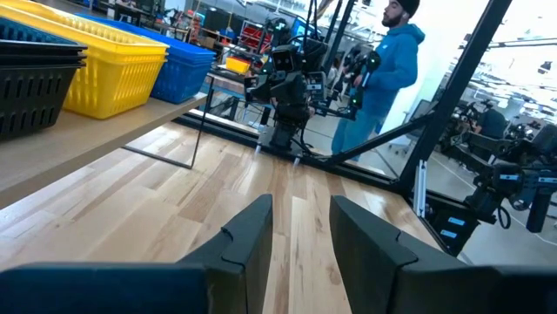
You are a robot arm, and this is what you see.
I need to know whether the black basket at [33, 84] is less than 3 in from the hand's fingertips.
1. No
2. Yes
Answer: 1
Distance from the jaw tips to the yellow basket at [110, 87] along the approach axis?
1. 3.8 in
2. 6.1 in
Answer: 2
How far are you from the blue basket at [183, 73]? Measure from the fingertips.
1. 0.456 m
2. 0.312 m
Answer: 2
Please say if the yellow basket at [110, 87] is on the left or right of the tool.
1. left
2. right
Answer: 1
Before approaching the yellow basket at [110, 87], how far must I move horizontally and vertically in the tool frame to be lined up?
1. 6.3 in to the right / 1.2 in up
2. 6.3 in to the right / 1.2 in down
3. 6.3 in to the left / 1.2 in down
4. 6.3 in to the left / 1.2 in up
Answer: 4
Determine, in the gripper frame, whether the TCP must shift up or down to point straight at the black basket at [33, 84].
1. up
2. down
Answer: 1
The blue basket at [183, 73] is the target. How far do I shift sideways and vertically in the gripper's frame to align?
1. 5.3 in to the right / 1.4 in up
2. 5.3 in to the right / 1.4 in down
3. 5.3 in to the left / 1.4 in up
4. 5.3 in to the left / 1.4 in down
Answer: 3
